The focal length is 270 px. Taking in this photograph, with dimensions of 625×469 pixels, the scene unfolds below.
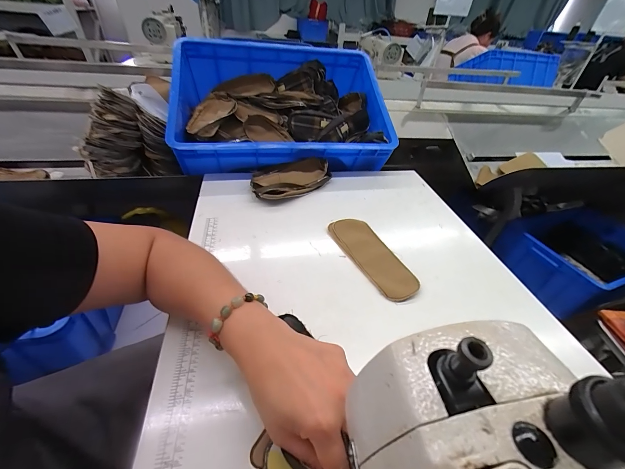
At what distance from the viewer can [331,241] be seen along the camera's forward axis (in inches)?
18.53

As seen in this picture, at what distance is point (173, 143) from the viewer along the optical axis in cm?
53.9

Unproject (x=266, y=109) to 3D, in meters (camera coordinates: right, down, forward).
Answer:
(-0.124, -0.336, 0.715)

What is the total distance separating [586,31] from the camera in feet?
5.810

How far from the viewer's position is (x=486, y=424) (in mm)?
83

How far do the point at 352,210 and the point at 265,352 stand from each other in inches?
14.81

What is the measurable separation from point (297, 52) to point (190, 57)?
0.278 metres

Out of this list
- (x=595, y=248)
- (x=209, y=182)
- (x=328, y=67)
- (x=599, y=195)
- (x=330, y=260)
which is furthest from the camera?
(x=599, y=195)

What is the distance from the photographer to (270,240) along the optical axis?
1.498 feet

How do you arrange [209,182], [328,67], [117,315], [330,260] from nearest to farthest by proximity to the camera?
[330,260] < [209,182] < [117,315] < [328,67]

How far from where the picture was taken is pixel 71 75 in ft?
2.380

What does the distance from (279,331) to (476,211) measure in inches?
48.05

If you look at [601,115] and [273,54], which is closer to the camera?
[273,54]

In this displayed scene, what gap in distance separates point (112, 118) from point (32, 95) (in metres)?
0.438

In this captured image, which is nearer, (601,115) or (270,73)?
(270,73)

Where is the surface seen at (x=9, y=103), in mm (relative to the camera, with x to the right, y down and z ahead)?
(-828, -359, 725)

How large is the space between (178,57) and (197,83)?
0.423 ft

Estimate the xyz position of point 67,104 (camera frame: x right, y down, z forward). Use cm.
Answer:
(-68.2, -36.3, 73.9)

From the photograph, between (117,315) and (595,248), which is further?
(595,248)

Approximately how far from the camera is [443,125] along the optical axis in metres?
0.963

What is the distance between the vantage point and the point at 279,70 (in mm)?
760

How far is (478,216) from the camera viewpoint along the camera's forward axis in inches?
46.87

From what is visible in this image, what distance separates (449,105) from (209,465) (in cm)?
124.0
